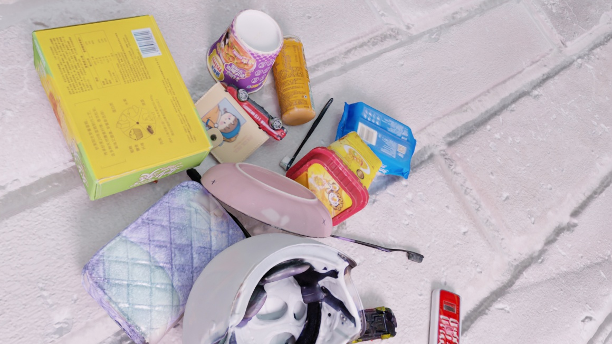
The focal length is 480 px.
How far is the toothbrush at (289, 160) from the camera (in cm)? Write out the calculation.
Edges: (333, 99), (280, 167)
Physical size across the view ~ 14.5 cm
Size in the image = sqrt((333 - 280)**2 + (167 - 99)**2) = 86 px
Depth = focal length * physical size / size in the image = 480 * 14.5 / 86 = 80.9 cm
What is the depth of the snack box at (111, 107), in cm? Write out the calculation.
Edges: (88, 23), (154, 181)
Physical size across the view ~ 22.0 cm
Size in the image = sqrt((154 - 88)**2 + (181 - 23)**2) = 171 px
Depth = focal length * physical size / size in the image = 480 * 22.0 / 171 = 61.8 cm
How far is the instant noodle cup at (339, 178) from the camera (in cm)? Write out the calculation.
Edges: (317, 197), (371, 149)
Physical size across the view ~ 11.4 cm
Size in the image = sqrt((371 - 317)**2 + (197 - 149)**2) = 72 px
Depth = focal length * physical size / size in the image = 480 * 11.4 / 72 = 76.0 cm
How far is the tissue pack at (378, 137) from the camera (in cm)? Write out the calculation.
Edges: (340, 120), (411, 158)
Physical size across the view ~ 14.3 cm
Size in the image = sqrt((411 - 340)**2 + (158 - 120)**2) = 81 px
Depth = focal length * physical size / size in the image = 480 * 14.3 / 81 = 84.7 cm
